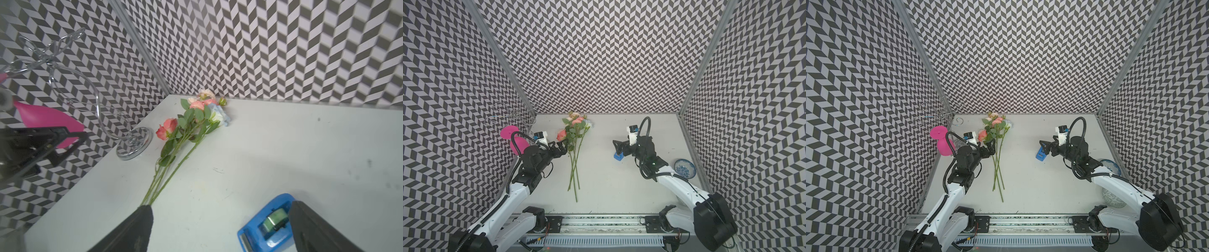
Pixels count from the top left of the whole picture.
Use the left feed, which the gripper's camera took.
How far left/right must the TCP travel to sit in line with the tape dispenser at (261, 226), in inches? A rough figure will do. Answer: 3 in right.
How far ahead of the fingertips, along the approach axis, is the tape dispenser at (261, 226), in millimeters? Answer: About 77 mm.
